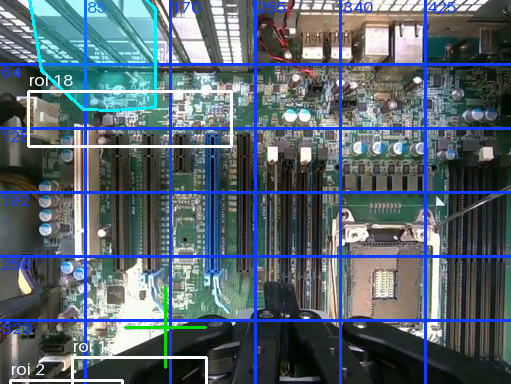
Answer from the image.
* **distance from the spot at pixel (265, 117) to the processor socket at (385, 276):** 13.5 cm
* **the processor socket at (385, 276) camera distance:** 21.2 cm
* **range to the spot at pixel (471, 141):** 21.0 cm
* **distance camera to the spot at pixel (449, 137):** 21.2 cm
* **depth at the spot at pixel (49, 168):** 21.0 cm
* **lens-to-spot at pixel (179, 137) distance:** 20.3 cm
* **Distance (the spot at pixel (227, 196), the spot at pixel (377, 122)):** 11.3 cm
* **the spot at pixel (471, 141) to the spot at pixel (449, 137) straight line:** 1.4 cm
